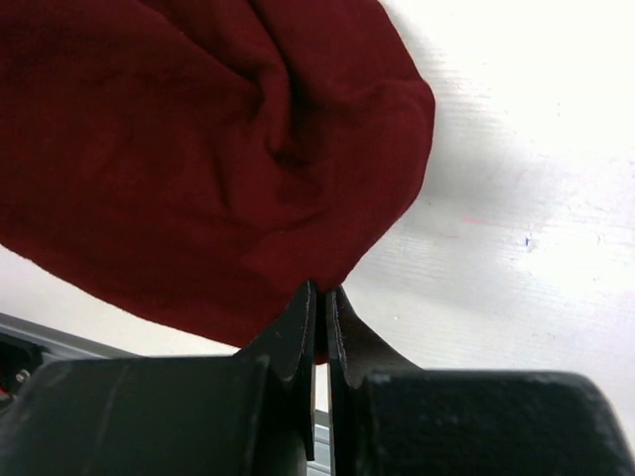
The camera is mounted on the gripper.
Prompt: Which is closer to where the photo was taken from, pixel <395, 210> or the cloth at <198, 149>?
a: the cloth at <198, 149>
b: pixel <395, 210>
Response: b: pixel <395, 210>

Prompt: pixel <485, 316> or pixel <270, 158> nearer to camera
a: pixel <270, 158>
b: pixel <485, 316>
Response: a: pixel <270, 158>

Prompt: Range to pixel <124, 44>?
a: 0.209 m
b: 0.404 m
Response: a: 0.209 m

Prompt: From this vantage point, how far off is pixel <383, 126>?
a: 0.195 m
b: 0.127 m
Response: a: 0.195 m

